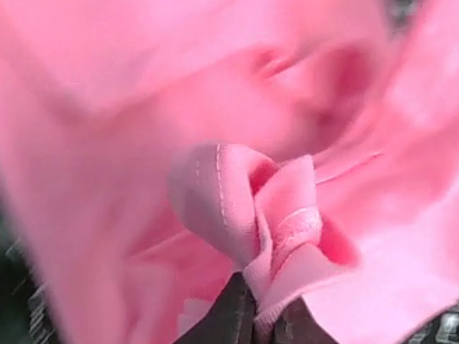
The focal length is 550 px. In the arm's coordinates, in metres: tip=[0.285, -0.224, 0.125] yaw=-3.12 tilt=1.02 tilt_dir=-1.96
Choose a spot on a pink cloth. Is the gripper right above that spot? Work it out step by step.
Pink cloth: at (185, 34)
Where the gripper would land: (136, 271)
Offset right in the image ≈ 0.019 m
Offset up in the image ≈ 0.108 m
Image right, in the arm's axes = (cos(yaw), sin(yaw)) = (cos(-3.12), sin(-3.12)) = (-1.000, -0.022)
Image up, in the arm's axes = (-sin(yaw), cos(yaw)) = (0.022, -1.000)
Move = offset right * image right + offset up * image up = 0.019 * (-1.000, -0.022) + 0.108 * (0.022, -1.000) = (-0.017, -0.108) m
Goal = tip + move = (0.285, -0.224) + (-0.017, -0.108) = (0.268, -0.332) m
Length of the move = sqrt((-0.017)^2 + (-0.108)^2) = 0.109 m
Lined up (within 0.02 m)? 0.109 >= 0.02, so no
